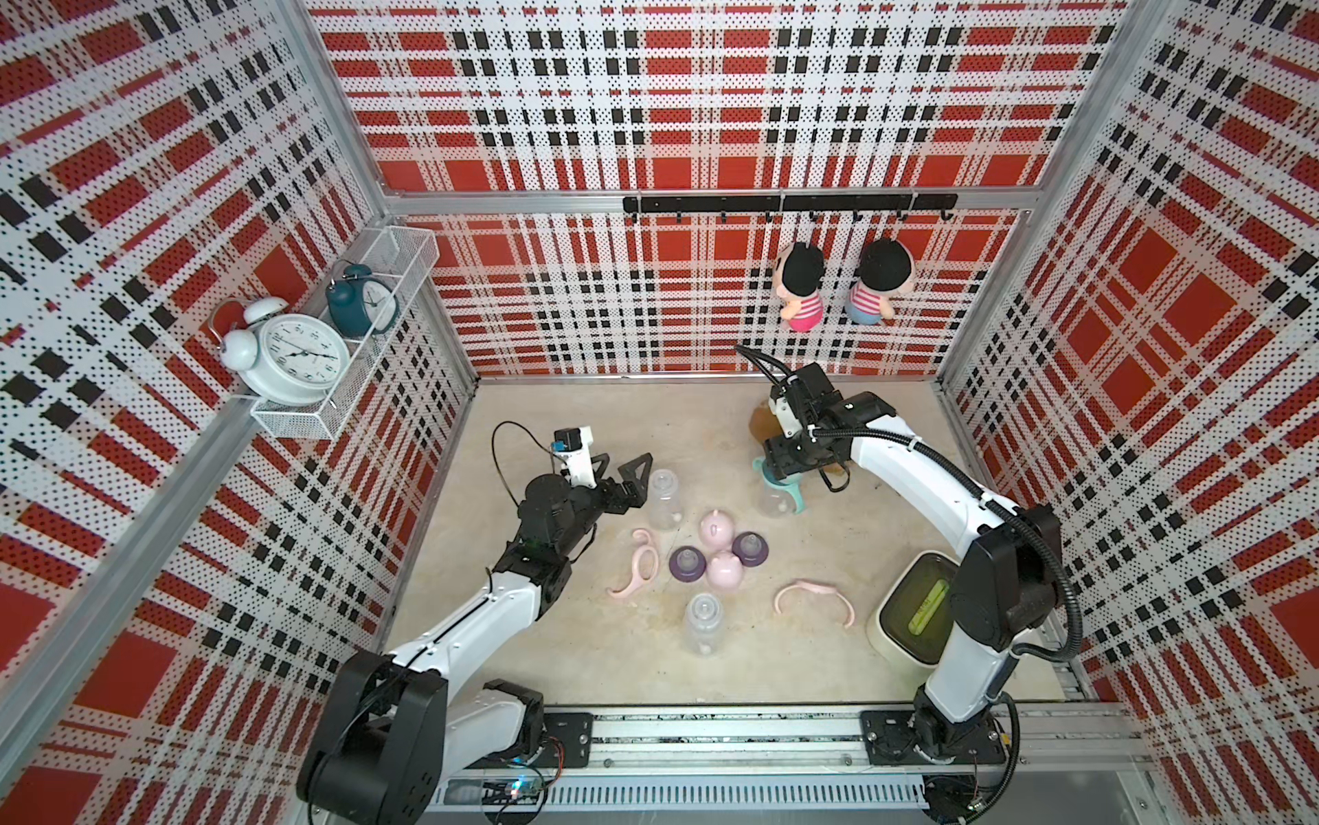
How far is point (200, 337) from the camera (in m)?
0.589
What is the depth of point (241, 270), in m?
0.642
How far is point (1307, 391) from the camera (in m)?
0.546
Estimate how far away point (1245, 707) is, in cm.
61.3
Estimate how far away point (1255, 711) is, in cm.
60.0
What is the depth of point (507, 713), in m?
0.613
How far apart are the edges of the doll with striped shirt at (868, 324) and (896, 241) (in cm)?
16.1
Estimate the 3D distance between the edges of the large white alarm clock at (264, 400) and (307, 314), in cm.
12.2
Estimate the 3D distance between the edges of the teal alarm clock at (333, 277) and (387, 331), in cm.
9.5
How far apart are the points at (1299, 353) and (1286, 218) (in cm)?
15.3
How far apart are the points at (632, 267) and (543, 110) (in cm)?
32.2
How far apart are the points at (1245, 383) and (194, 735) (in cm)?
130.0
